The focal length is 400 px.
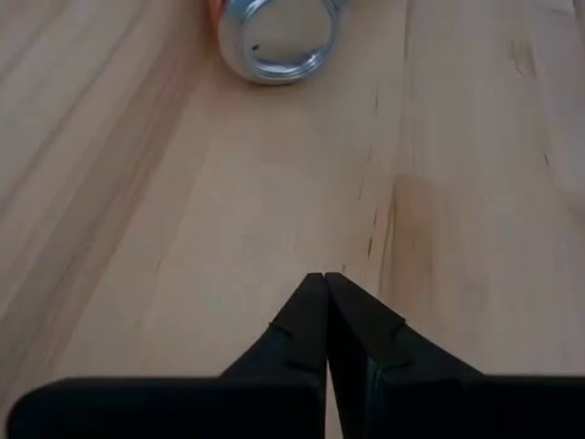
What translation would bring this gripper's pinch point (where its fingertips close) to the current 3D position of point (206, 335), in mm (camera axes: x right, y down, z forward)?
(-39, 23, 36)

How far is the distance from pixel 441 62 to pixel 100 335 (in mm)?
248

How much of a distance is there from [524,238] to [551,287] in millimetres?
26

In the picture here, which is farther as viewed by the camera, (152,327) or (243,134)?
(243,134)

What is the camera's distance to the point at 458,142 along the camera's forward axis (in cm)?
22.2

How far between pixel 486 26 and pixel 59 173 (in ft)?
0.97

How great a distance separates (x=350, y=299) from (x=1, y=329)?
0.12 m

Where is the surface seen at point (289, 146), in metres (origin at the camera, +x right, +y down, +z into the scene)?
(-0.002, -0.036, 0.198)

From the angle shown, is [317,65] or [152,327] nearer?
[152,327]

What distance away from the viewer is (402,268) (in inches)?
6.87

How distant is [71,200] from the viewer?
163 millimetres

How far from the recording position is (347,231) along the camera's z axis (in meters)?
0.18

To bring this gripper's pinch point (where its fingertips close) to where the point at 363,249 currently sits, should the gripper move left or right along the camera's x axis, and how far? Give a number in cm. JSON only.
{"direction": "right", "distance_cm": 2.4}

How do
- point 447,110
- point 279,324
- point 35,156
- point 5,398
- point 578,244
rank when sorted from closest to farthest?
point 279,324, point 5,398, point 35,156, point 578,244, point 447,110

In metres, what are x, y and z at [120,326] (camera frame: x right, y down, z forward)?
(-0.063, 0.039, 0.142)

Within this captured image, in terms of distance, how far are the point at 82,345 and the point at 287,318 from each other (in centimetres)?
9.8

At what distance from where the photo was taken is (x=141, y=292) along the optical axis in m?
0.15

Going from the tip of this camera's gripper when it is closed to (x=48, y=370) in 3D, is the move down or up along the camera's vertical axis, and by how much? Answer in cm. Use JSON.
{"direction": "down", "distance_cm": 3.1}

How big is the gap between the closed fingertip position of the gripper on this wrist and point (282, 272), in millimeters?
55

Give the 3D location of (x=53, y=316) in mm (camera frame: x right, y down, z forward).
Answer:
(-86, 35, 139)

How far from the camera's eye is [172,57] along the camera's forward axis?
0.709 ft

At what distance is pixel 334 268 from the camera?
0.554ft

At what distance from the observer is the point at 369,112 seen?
0.22 meters

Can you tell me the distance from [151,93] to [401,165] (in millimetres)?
134

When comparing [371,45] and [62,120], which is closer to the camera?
[62,120]

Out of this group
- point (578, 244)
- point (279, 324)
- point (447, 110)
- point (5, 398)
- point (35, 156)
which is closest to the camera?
point (279, 324)

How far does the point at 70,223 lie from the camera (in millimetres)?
157
